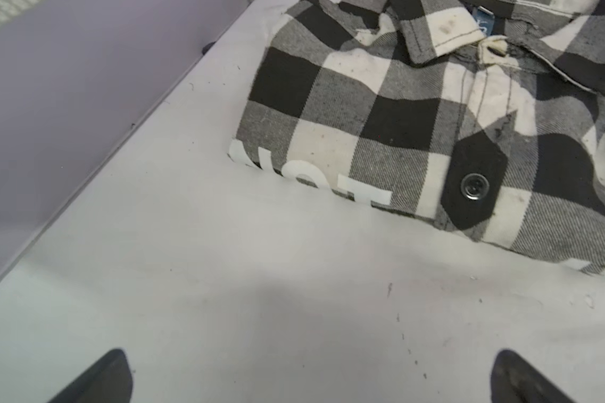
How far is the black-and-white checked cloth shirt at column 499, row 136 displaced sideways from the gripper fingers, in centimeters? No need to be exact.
right 10 cm
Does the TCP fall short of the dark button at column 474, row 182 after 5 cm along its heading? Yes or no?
yes
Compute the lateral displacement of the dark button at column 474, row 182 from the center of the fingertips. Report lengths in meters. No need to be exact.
right 0.08 m
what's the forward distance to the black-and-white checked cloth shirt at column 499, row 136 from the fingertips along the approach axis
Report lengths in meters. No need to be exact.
approx. 0.11 m
